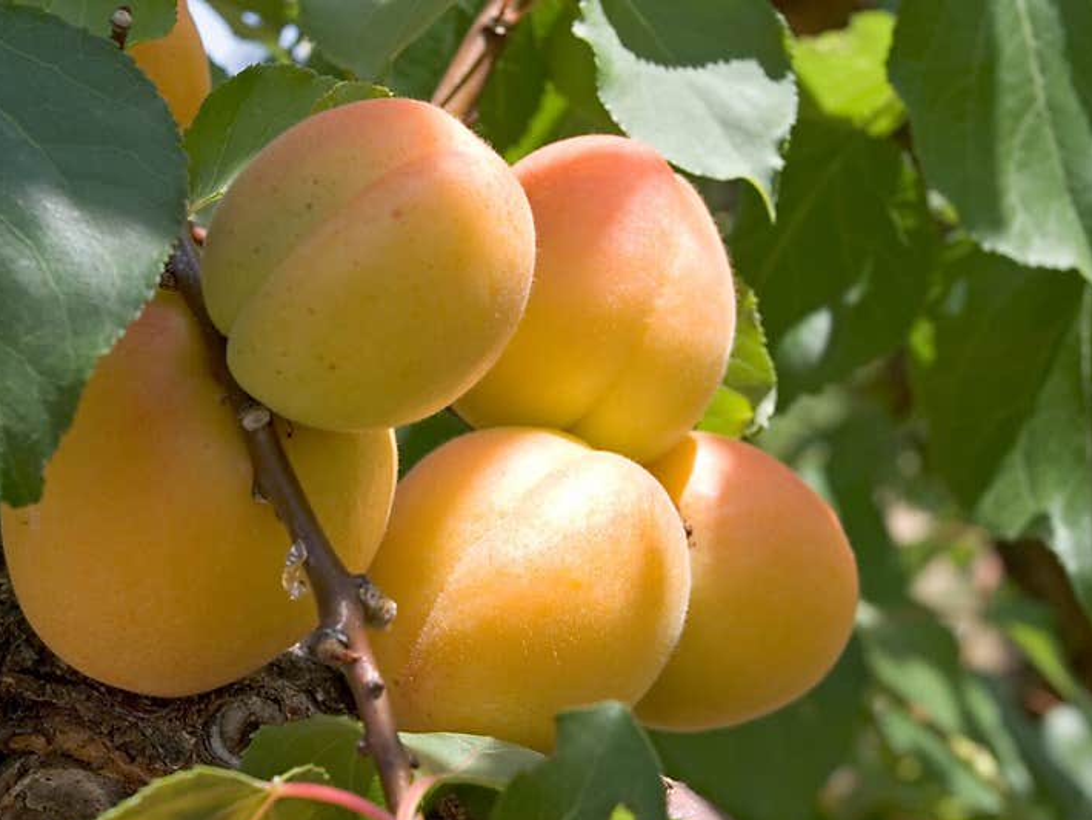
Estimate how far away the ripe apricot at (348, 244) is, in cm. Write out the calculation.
Endpoints: (202, 261), (536, 261)
Actual size: about 4.3 cm
Size in the image = 536 - 202 = 334 px
Focal length: about 4010 px
Distance = focal length * actual size / size in the image = 4010 * 4.3 / 334 = 51.6 cm
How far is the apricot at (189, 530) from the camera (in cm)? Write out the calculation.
Endpoints: (22, 611), (391, 434)
Actual size: about 5.3 cm
Size in the image = sqrt((391 - 22)^2 + (611 - 434)^2) = 409 px
Distance = focal length * actual size / size in the image = 4010 * 5.3 / 409 = 52.0 cm
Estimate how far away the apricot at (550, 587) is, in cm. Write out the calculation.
Endpoints: (528, 427), (528, 748)
Actual size: about 4.3 cm
Size in the image = 748 - 427 = 321 px
Distance = focal length * actual size / size in the image = 4010 * 4.3 / 321 = 53.7 cm
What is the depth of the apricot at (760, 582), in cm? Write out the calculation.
Endpoints: (700, 432), (700, 732)
Actual size: about 4.3 cm
Size in the image = 732 - 432 = 300 px
Distance = focal length * actual size / size in the image = 4010 * 4.3 / 300 = 57.5 cm
